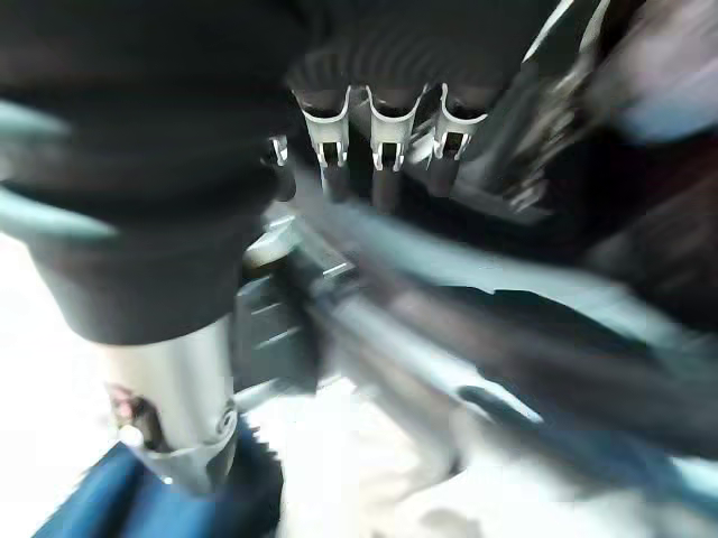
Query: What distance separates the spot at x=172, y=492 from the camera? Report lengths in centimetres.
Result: 14.0 centimetres.
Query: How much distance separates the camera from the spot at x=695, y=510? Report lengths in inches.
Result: 5.0 inches.
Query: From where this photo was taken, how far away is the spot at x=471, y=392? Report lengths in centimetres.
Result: 16.2 centimetres.
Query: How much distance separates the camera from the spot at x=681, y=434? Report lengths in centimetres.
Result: 13.2 centimetres.
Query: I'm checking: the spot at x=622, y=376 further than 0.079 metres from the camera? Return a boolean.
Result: True
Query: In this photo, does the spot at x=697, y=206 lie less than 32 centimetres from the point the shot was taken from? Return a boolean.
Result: True
